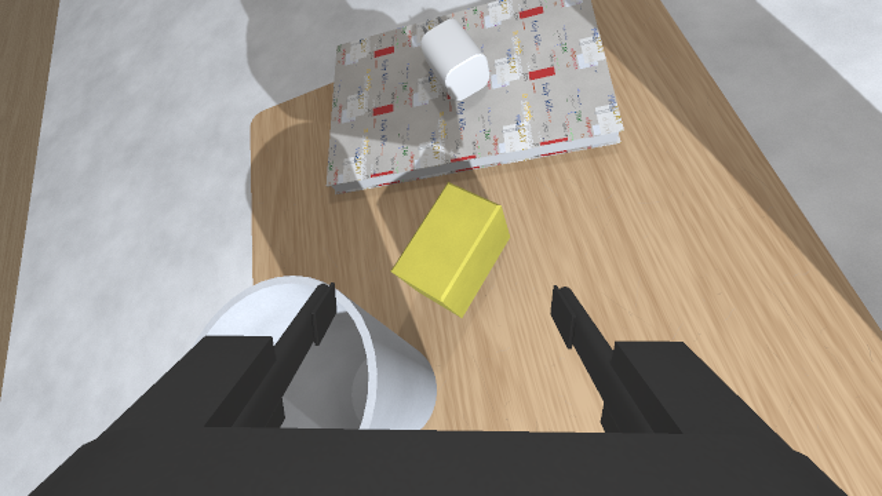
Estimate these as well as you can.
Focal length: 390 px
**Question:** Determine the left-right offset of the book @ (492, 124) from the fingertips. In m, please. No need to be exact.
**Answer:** 0.03 m right or so.

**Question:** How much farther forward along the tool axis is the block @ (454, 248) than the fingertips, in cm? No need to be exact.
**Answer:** Looks like 8 cm.

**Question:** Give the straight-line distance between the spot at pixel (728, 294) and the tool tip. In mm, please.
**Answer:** I'd put it at 168 mm.

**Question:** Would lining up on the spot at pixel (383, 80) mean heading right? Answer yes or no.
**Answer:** no

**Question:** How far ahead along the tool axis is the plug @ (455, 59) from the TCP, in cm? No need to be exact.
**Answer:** Close to 16 cm.

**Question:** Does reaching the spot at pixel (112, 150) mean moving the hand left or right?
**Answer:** The spot at pixel (112, 150)? left.

